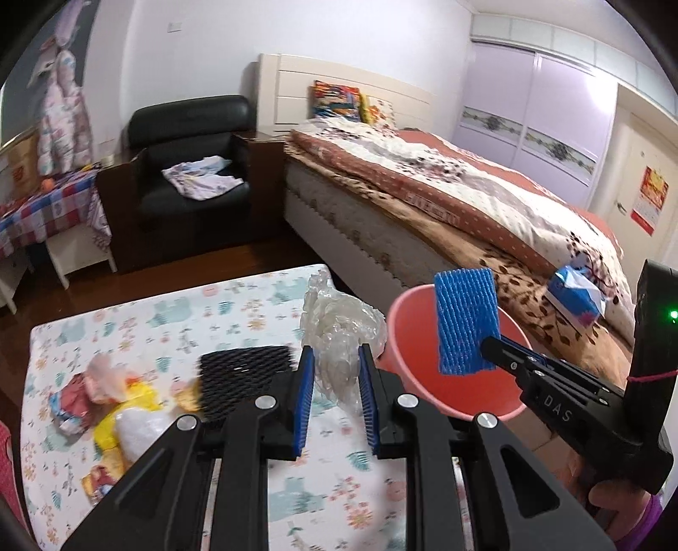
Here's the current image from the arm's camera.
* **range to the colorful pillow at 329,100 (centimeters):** 143.5
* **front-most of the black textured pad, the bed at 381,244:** black textured pad
